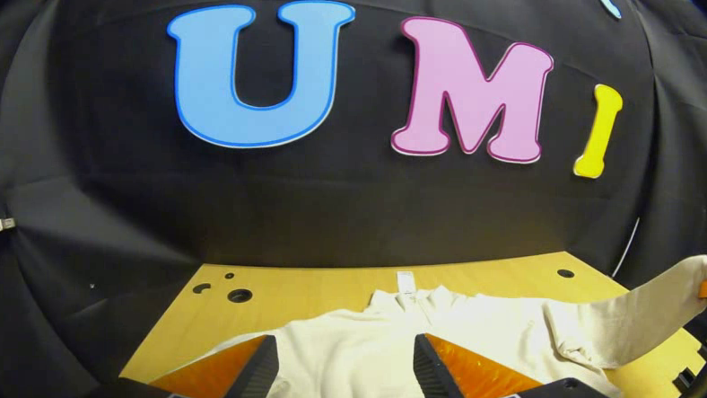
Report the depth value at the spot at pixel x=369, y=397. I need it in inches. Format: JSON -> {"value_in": 11.7}
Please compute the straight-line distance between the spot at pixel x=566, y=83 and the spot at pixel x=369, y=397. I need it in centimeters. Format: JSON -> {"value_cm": 80.8}
